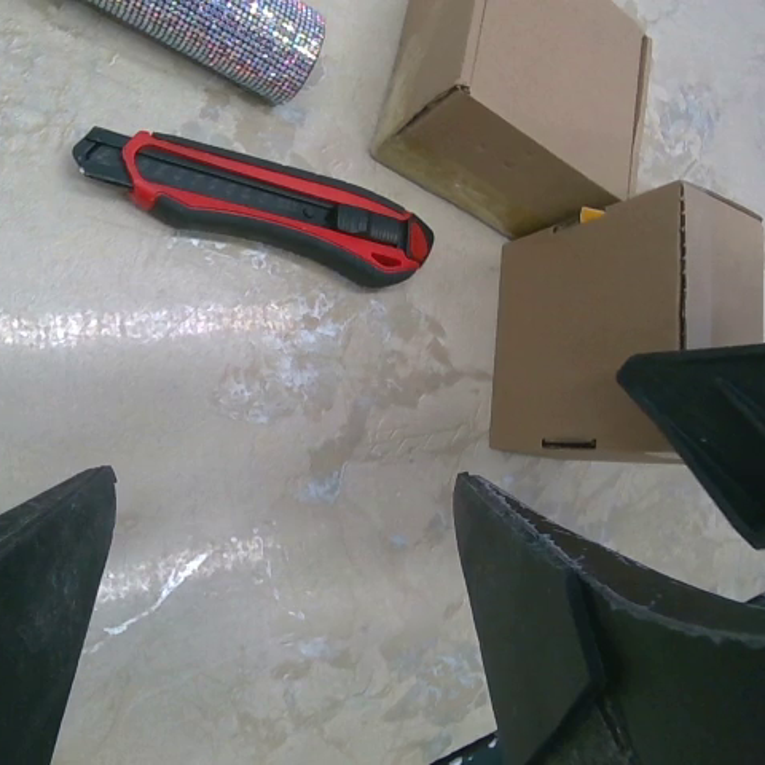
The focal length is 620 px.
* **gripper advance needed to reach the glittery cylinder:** 7 inches
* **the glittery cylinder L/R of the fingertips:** Left
